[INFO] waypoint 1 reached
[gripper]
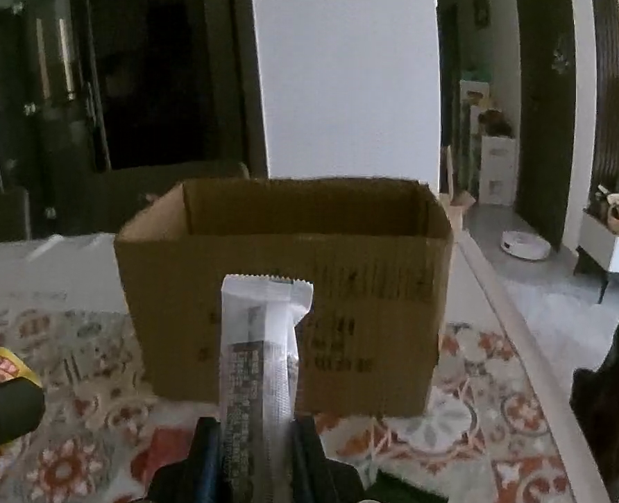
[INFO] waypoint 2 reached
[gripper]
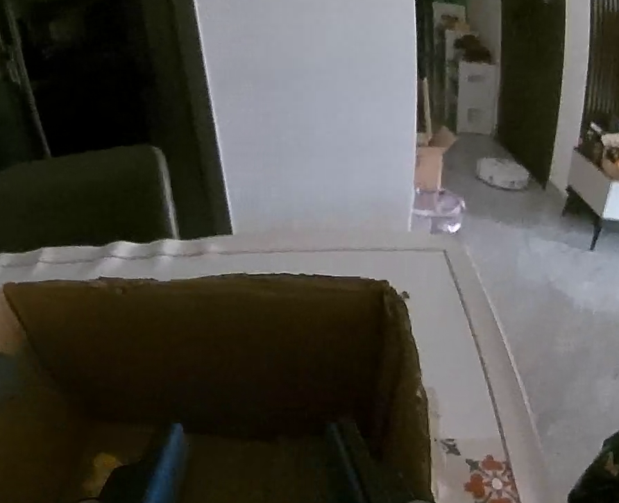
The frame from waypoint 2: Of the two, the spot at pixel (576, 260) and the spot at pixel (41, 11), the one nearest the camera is the spot at pixel (41, 11).
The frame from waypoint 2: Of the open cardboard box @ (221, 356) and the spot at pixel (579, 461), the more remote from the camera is the spot at pixel (579, 461).
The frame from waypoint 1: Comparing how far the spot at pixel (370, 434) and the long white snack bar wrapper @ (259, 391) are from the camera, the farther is the spot at pixel (370, 434).
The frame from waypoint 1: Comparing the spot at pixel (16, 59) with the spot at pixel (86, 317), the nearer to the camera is the spot at pixel (86, 317).
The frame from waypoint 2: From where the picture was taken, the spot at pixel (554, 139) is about 220.2 centimeters away.
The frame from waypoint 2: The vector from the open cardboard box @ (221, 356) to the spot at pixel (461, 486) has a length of 18.8 centimeters.
